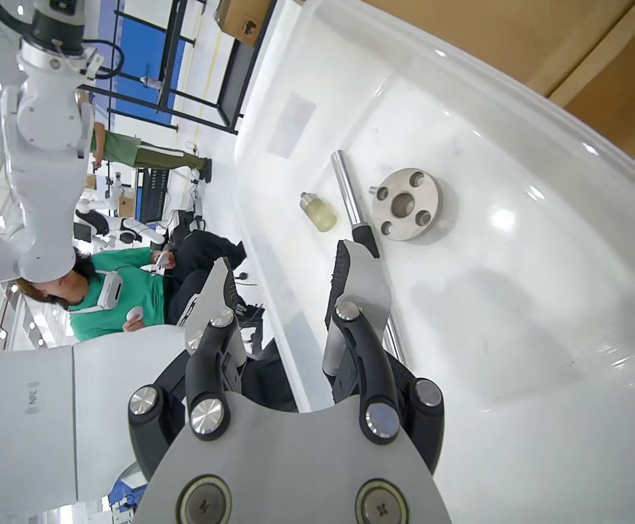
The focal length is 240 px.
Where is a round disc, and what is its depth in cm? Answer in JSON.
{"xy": [407, 203], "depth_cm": 19.5}
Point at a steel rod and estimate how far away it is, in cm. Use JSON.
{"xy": [348, 188], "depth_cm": 25.1}
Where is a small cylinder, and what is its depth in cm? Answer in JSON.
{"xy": [319, 212], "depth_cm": 27.4}
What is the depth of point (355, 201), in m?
0.247
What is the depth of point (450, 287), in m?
0.179
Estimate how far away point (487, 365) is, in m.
0.159
